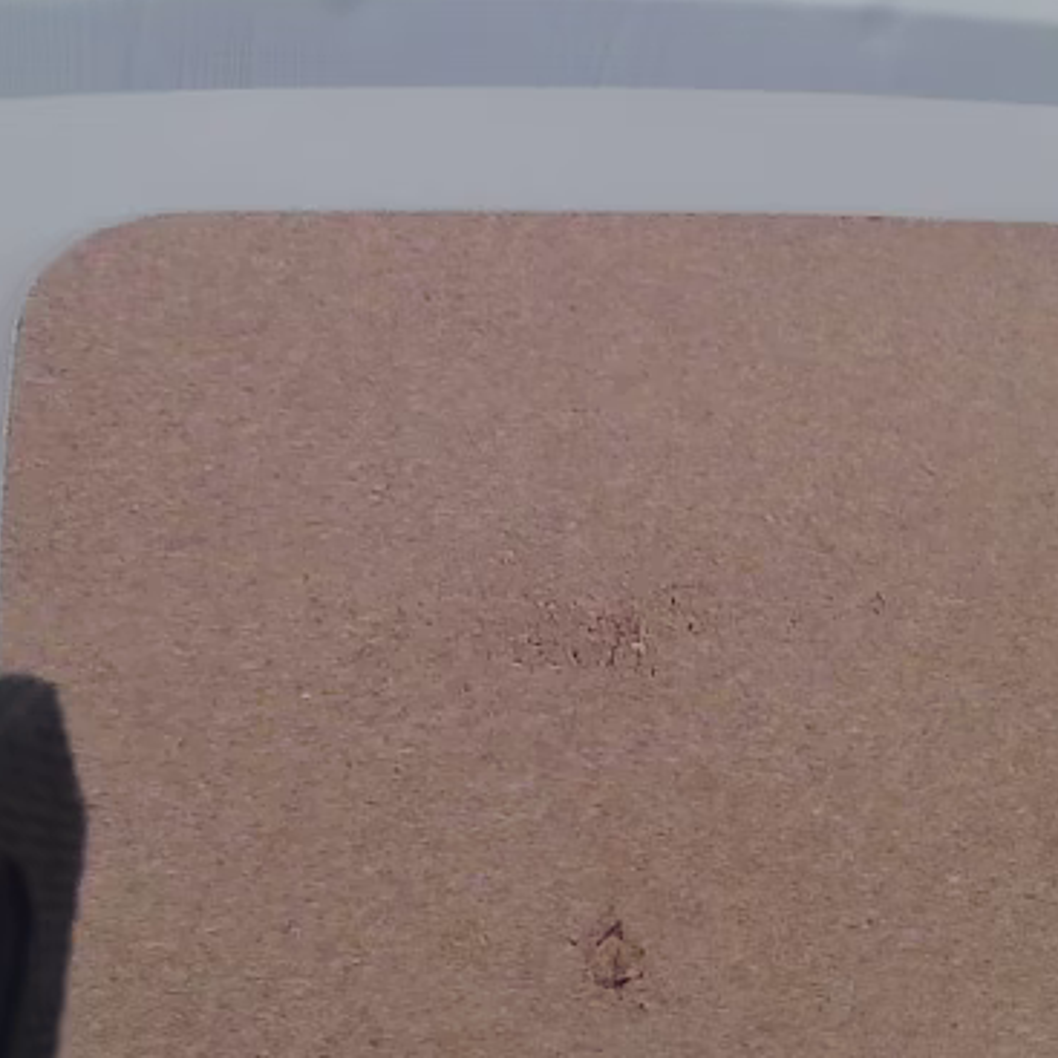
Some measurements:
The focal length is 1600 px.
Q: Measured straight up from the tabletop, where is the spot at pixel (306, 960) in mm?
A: 0 millimetres
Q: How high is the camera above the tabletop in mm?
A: 294 millimetres
